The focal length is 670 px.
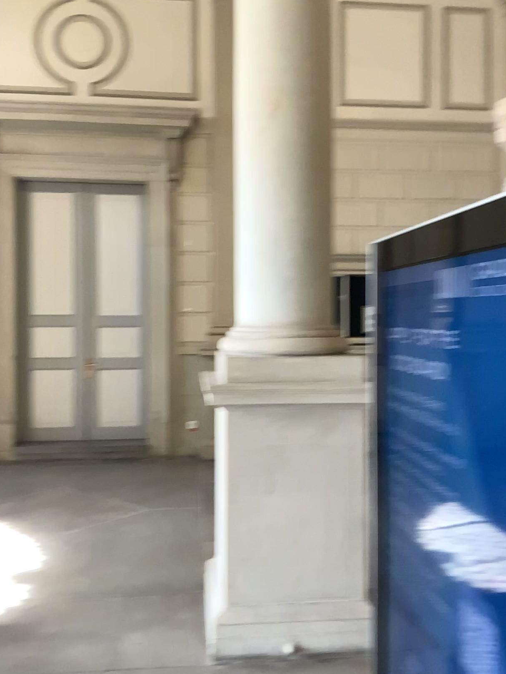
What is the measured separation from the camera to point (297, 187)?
3.41 m

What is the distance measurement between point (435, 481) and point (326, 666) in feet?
8.39

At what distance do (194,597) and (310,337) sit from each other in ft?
5.74

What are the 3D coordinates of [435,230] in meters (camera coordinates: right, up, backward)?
(0.27, 0.16, -0.99)

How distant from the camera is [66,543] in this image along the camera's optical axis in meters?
4.79

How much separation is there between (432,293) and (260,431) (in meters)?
2.34

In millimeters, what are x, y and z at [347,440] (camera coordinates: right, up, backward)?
(478, -520, -3362)

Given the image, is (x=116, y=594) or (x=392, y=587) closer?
(x=392, y=587)

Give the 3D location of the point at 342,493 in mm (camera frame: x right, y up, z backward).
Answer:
(446, -786, -3366)

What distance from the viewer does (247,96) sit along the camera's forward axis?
133 inches

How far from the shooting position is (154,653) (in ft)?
10.9

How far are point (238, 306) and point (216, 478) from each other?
870 mm

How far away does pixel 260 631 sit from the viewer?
3.30m

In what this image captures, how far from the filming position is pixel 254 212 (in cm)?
339

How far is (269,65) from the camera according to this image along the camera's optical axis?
3.37 m

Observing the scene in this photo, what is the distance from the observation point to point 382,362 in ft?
4.16

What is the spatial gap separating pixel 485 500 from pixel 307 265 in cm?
263

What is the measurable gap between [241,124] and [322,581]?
7.68 ft

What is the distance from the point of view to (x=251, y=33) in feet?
11.0
